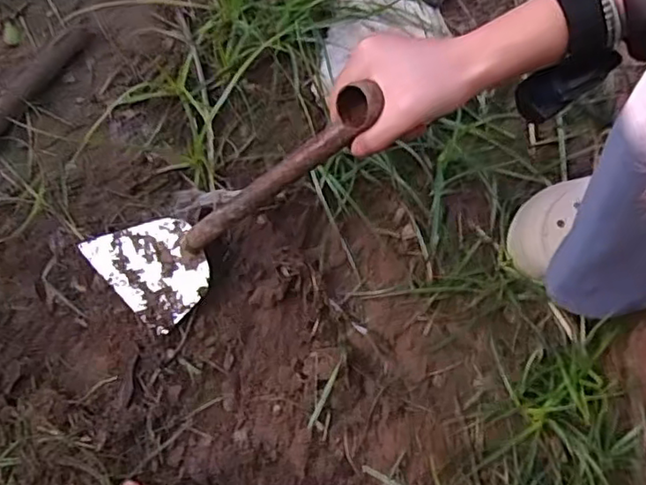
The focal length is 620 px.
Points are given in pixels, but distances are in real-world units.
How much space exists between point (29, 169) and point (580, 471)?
0.55 metres

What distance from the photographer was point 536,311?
571 millimetres

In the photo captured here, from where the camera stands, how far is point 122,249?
53.4 centimetres

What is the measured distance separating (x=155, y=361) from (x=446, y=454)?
255 millimetres

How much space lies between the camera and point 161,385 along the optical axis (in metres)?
0.50

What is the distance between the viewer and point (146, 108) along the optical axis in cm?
60.5

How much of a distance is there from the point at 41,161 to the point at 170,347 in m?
0.23

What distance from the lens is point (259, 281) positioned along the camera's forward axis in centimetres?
55.1

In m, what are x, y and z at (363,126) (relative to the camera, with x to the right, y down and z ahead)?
(0.026, -0.075, 0.407)

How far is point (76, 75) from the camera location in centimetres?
61.6

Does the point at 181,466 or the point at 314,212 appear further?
the point at 314,212

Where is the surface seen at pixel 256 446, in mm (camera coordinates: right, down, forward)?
(-55, 167, 497)

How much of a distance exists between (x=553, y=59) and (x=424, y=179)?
0.20 metres

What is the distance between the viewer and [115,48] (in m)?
0.62

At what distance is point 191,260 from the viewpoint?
1.713ft

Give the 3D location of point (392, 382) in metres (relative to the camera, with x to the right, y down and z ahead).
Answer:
(0.059, 0.120, 0.527)

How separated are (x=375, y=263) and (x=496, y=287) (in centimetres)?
10.9

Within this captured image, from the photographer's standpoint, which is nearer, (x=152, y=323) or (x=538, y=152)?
(x=152, y=323)

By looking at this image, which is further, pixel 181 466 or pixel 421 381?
pixel 421 381

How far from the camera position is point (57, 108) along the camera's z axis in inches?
23.67

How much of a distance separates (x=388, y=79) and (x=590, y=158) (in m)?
0.29
